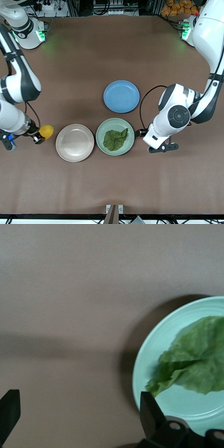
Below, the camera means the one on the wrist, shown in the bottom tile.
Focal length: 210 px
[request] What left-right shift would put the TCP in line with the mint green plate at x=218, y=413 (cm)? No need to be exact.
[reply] Roughly 19 cm right.
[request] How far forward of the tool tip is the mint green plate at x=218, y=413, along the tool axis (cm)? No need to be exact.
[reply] That'd be 12 cm.
